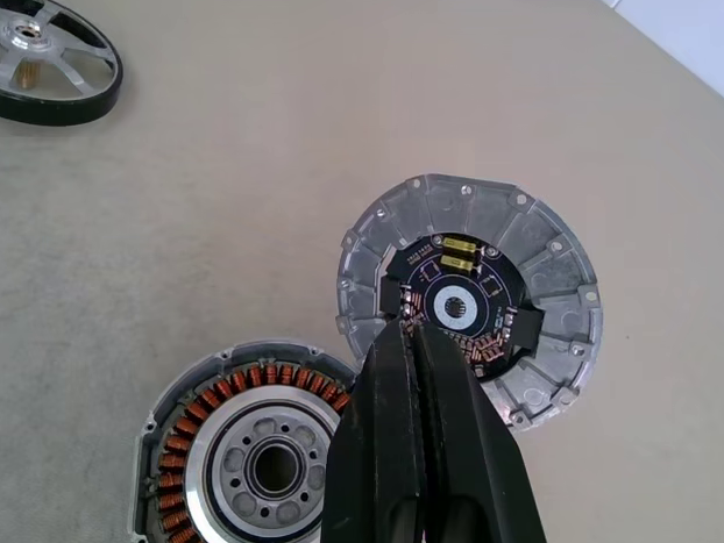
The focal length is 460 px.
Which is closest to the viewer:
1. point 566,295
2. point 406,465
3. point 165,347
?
point 406,465

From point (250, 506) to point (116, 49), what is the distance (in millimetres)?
261

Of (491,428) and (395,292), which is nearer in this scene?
(491,428)

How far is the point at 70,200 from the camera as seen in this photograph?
200 millimetres

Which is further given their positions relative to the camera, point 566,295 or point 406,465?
point 566,295

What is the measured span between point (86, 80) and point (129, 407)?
181mm

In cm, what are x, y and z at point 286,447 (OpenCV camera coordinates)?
(-2.5, 5.8, 15.0)

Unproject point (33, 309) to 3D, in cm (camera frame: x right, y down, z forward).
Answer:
(-12.7, 1.5, 17.1)

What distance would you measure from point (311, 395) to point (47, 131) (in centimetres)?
18.4

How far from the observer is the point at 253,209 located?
233 mm

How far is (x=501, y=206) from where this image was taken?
126 mm

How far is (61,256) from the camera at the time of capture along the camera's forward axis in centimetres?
18.6

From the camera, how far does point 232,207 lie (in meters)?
0.229

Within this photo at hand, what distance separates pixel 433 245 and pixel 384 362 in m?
0.066

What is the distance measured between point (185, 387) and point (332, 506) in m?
0.106

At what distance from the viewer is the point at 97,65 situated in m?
0.246

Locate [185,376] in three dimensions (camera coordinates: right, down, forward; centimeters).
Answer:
(-5.8, 3.4, 14.8)

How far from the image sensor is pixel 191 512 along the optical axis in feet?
0.437

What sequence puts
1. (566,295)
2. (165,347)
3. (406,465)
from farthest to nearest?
(165,347) > (566,295) > (406,465)

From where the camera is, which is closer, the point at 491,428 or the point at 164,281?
the point at 491,428

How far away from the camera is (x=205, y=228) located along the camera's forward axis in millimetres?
216

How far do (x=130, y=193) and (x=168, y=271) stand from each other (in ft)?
0.154

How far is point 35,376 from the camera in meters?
0.160
